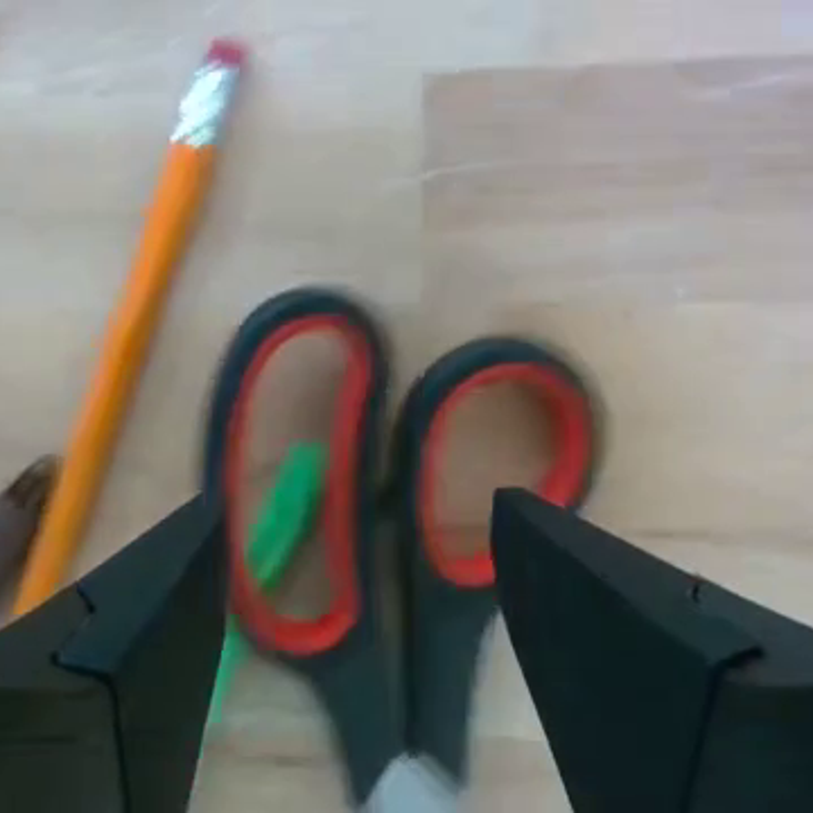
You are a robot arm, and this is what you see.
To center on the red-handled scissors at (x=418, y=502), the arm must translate right.
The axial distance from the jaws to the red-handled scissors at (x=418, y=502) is 3 cm.
